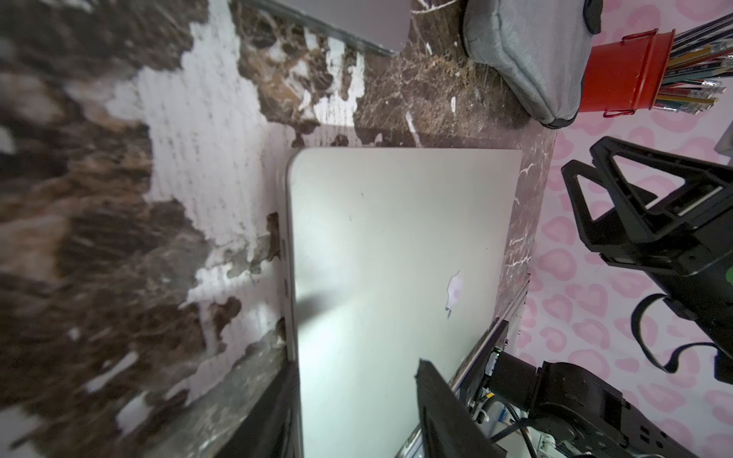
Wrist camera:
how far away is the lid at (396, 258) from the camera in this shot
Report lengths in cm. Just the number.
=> 14
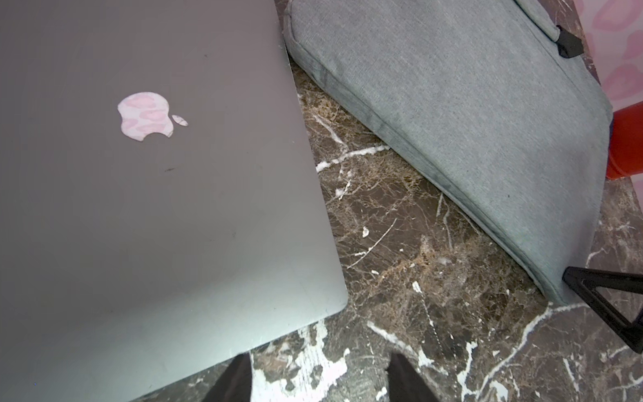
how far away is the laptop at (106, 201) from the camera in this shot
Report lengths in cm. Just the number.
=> 16
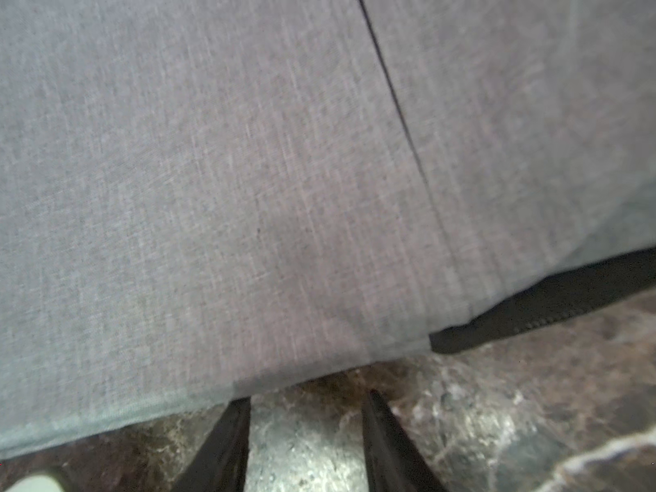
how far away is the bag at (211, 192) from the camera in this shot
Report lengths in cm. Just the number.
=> 9
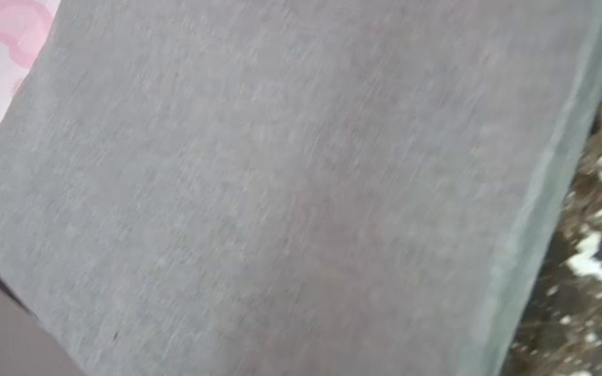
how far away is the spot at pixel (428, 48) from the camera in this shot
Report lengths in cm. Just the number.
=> 15
